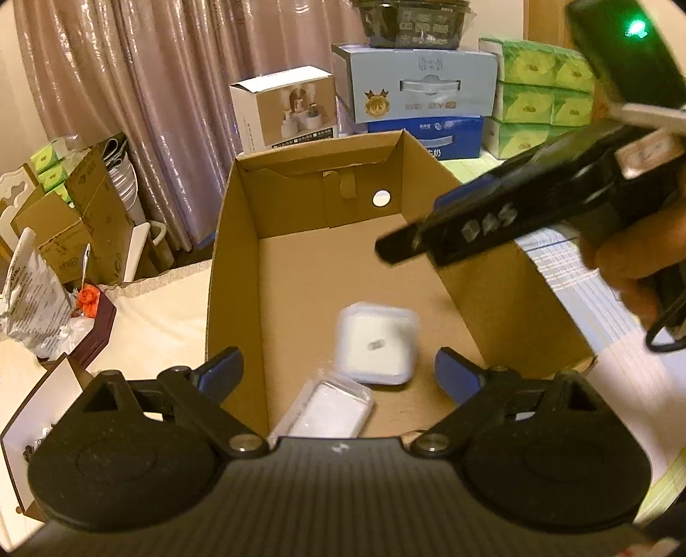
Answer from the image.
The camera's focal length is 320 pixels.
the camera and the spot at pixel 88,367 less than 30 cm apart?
No.
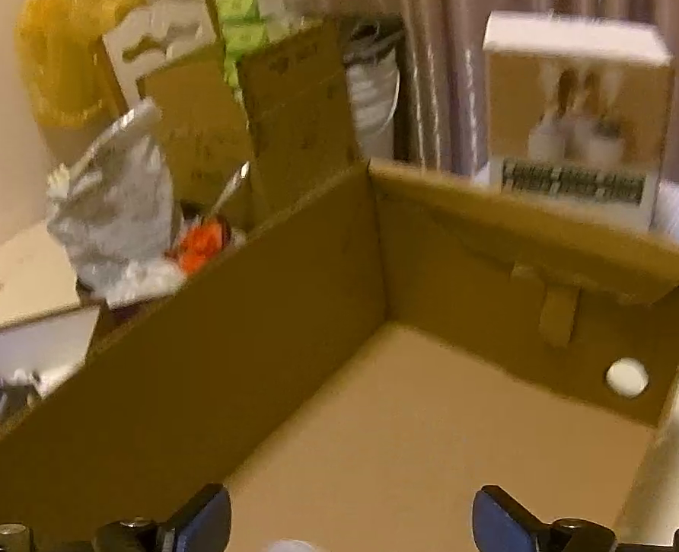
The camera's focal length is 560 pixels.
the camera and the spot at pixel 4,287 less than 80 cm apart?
No.
